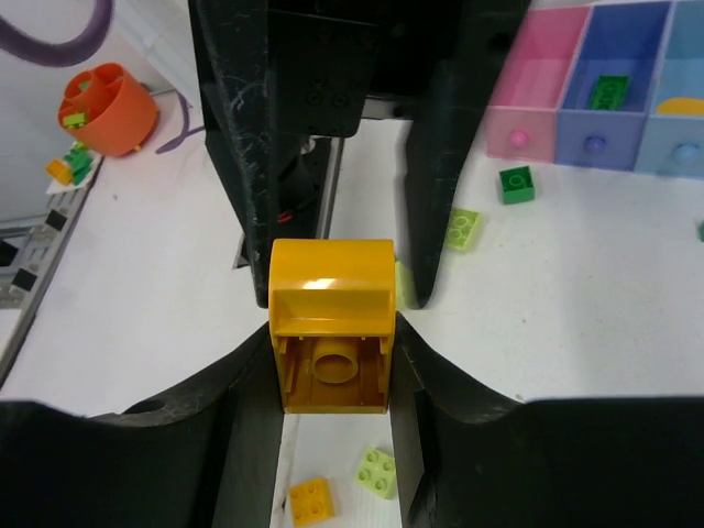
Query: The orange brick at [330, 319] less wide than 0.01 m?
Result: no
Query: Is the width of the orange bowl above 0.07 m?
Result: yes
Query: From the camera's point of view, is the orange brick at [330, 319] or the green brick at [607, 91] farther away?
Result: green brick
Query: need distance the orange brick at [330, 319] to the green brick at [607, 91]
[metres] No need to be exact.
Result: 0.51
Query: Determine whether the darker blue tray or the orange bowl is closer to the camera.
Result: darker blue tray
